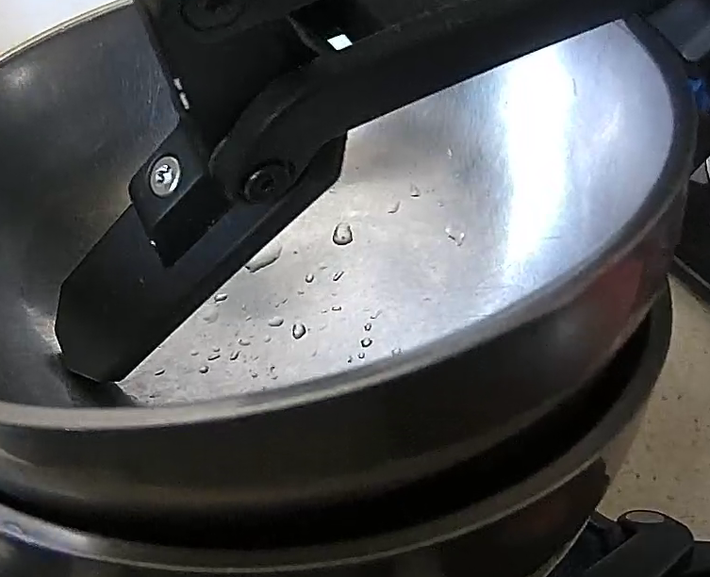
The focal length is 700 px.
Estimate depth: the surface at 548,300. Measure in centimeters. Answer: 6.1
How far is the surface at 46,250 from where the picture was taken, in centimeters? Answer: 13.6
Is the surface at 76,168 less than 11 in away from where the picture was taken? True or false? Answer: true
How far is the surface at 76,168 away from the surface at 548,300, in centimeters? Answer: 11.3
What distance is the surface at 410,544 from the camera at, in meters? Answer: 0.063
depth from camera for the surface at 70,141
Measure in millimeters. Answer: 139
